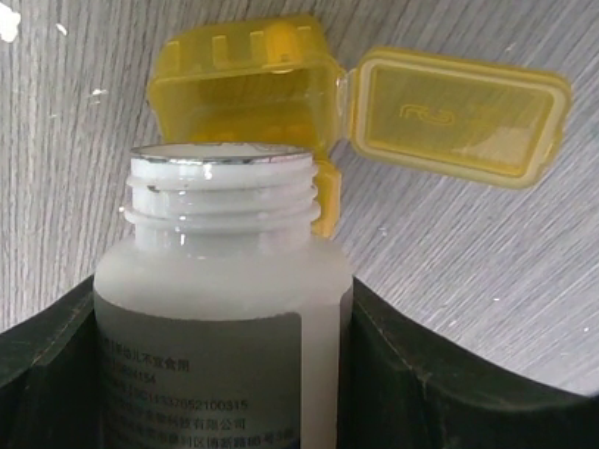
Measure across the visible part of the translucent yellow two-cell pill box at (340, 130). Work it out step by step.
Physical span ≈ 8.3 cm
Endpoints: (148, 87), (538, 176)
Apparent span = √((538 - 148)² + (176 - 87)²) = 400 px
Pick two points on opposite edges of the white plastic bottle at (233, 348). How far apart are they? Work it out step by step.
Physical span ≈ 4.5 cm
Endpoints: (100, 348), (348, 348)
Apparent span = 348 - 100 = 248 px
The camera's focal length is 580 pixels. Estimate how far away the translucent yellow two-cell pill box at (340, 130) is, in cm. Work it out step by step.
Depth = focal length × physical span / apparent span = 580 × 8.3 / 400 = 12.0 cm
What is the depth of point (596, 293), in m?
0.230
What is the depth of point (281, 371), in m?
0.095
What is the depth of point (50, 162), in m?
0.162
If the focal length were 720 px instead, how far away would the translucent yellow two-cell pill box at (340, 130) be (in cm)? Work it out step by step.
Depth = focal length × physical span / apparent span = 720 × 8.3 / 400 = 14.9 cm
